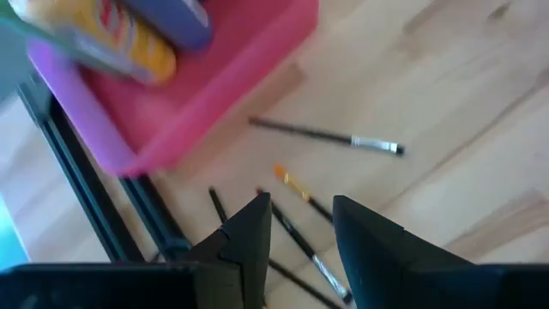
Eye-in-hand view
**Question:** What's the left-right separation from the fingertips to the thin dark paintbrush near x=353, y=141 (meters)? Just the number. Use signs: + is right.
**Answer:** +0.061

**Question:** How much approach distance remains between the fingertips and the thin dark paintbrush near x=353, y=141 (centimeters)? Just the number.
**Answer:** 15.4

